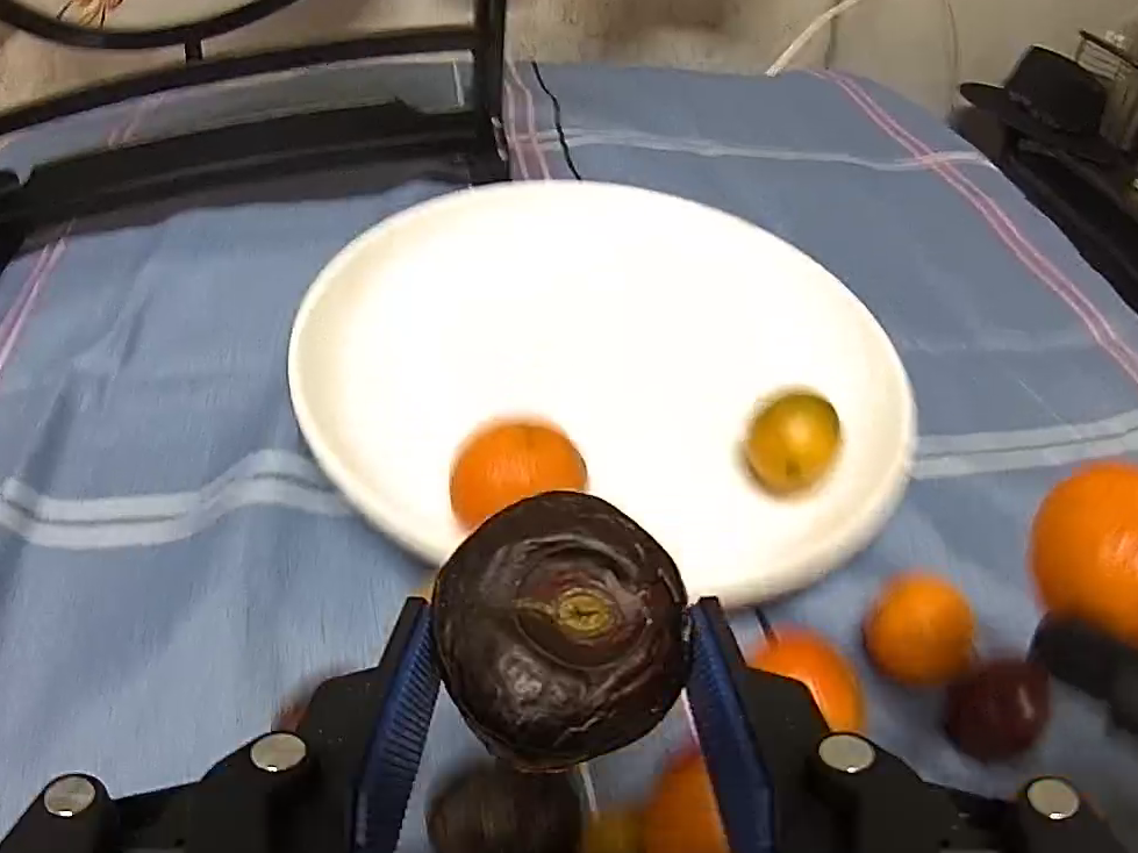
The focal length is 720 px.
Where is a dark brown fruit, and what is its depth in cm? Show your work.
Location: (559, 608)
Edge pixels: (510, 505), (612, 750)
Span in pixels = √((612 − 510)² + (750 − 505)²) = 265 px
Physical span ≈ 4.3 cm
Depth = focal length × physical span ÷ span in pixels = 720 × 4.3 ÷ 265 = 11.7 cm
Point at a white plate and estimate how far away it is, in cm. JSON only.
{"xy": [630, 319], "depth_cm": 33.8}
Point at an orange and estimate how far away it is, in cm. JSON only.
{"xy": [1115, 545], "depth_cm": 10.8}
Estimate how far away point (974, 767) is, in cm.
19.5
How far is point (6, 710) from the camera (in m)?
0.178
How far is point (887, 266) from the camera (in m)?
0.406
